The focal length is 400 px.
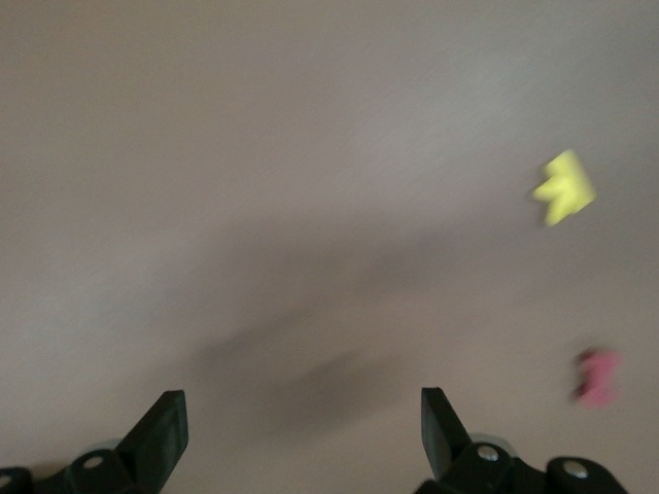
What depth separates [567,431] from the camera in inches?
9.95

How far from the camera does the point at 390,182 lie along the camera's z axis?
0.785ft

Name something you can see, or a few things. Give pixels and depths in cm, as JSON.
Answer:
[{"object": "red squiggle", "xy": [594, 376], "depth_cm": 24.7}]

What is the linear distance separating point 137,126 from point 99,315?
12.7 cm

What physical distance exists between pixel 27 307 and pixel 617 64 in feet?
1.299

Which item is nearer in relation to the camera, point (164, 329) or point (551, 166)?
point (551, 166)

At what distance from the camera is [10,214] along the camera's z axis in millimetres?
259

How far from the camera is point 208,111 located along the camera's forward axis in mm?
241

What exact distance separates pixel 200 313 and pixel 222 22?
0.179 meters

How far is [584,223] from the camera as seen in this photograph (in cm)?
23.5

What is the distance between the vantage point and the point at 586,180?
23.1 centimetres

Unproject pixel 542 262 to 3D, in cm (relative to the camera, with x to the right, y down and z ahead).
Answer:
(12.7, 0.9, 24.0)

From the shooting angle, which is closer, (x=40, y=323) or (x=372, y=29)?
(x=372, y=29)

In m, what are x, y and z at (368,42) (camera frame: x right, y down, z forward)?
(0.021, -0.119, 0.229)

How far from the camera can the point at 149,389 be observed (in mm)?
268

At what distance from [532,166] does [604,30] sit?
0.269 feet

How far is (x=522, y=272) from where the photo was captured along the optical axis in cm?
24.1
